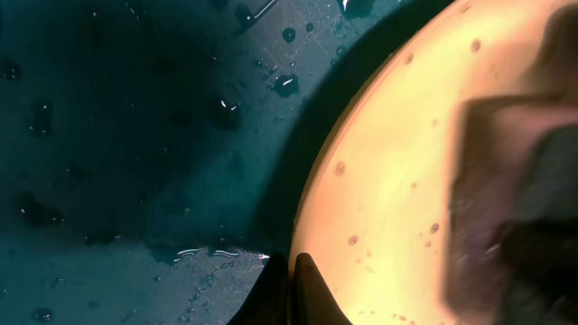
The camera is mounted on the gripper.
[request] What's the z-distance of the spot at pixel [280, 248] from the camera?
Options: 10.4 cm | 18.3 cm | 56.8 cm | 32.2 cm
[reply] 10.4 cm
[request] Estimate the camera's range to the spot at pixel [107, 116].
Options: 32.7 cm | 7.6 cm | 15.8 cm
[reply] 7.6 cm
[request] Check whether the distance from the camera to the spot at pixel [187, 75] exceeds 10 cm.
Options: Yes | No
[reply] No
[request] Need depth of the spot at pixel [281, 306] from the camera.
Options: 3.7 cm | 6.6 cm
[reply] 6.6 cm
